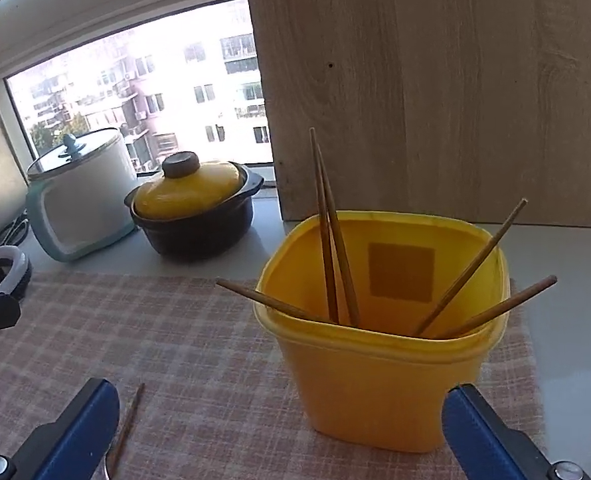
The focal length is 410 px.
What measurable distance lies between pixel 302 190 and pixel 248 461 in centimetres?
35.4

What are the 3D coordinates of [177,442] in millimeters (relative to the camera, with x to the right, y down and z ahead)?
(-98, 169, 301)

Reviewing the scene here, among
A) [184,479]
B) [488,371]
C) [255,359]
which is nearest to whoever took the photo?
[184,479]

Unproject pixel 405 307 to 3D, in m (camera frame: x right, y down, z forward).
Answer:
(0.087, 0.053, 0.311)

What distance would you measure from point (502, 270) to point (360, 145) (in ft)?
1.026

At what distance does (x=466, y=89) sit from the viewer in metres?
0.425

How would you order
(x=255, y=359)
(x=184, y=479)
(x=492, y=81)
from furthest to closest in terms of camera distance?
1. (x=492, y=81)
2. (x=255, y=359)
3. (x=184, y=479)

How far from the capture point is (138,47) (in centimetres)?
59.7

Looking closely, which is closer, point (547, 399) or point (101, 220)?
point (547, 399)

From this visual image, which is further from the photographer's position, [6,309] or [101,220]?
[101,220]

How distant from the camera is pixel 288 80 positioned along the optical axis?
0.473 metres

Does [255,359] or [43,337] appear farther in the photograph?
[43,337]

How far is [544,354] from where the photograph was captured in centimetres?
31.5

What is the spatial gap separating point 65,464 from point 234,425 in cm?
26.3

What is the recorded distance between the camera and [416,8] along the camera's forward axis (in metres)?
0.396

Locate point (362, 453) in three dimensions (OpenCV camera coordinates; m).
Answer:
(0.052, 0.159, 0.274)

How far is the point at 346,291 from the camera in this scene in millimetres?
284

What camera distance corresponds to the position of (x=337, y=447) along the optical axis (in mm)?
282

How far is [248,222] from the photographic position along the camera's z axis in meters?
0.532

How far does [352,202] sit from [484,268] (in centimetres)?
29.8

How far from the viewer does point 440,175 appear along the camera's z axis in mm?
484

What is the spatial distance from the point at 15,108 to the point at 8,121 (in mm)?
33

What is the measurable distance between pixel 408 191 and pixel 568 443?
1.154 feet
